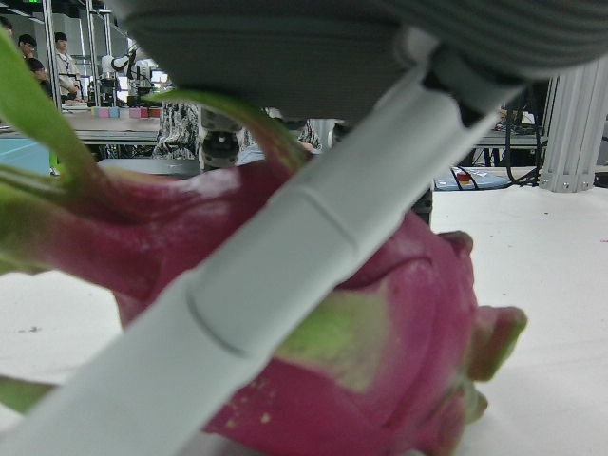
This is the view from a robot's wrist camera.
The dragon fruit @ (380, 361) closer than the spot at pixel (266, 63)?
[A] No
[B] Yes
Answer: A
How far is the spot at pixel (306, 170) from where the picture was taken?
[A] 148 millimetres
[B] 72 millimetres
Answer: B
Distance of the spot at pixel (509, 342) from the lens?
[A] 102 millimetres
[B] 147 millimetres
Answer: B
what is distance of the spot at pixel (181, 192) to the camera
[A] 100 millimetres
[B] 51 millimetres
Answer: A
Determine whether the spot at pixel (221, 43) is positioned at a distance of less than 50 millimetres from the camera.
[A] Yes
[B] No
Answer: B
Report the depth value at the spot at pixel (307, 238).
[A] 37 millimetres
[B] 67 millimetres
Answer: B
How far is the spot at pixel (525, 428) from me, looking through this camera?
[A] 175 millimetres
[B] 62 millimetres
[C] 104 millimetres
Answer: A
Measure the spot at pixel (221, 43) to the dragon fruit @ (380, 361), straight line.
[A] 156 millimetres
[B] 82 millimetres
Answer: B
